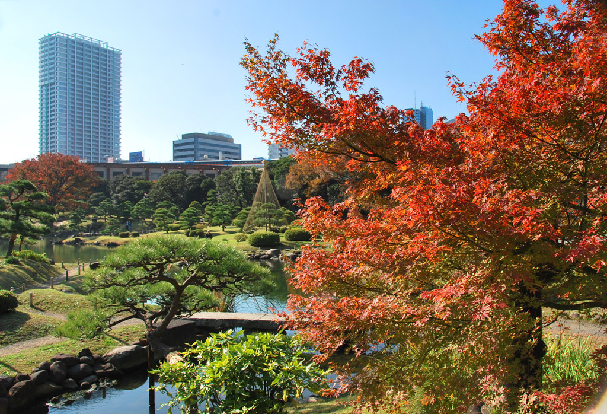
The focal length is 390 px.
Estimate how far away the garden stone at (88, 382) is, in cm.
650.4
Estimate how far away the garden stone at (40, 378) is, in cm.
611.7
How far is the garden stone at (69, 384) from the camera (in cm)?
632.8
